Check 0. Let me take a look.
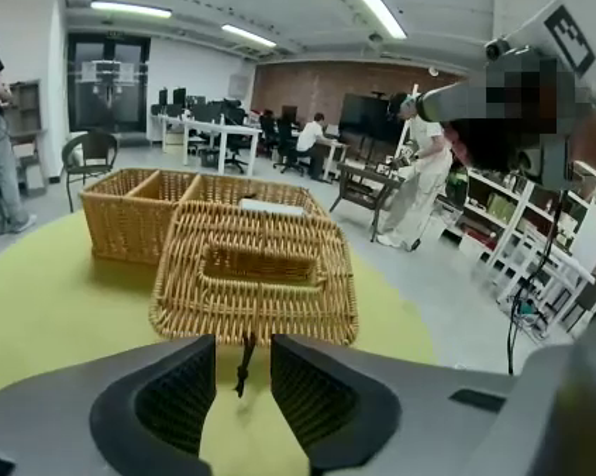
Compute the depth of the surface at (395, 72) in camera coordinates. 3.31 metres
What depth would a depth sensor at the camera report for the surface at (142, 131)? 3.77 metres
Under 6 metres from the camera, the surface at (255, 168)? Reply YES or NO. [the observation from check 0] YES
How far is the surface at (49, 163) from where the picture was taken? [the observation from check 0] 1.30 metres
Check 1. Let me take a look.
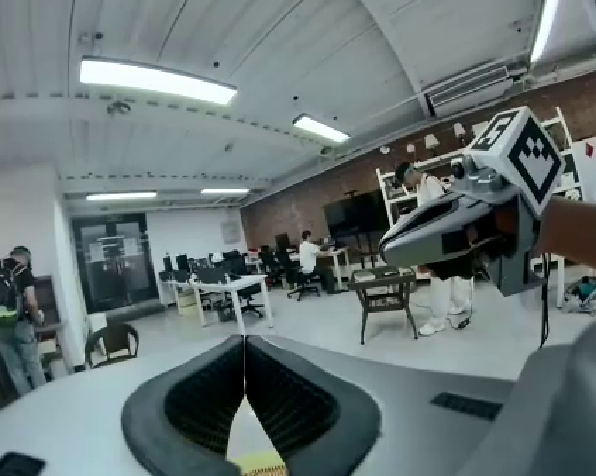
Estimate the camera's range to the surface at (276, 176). 5.25 metres
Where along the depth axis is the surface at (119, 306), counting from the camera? 3.63 metres
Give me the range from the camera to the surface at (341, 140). 3.24 metres
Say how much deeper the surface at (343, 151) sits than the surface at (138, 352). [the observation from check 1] 2.21 metres
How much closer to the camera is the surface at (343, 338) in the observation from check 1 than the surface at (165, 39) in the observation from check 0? 0.71 metres
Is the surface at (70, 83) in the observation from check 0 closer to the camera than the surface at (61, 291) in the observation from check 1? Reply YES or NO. NO
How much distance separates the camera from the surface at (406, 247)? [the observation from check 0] 2.30 metres
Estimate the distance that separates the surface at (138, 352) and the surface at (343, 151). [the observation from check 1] 5.09 metres
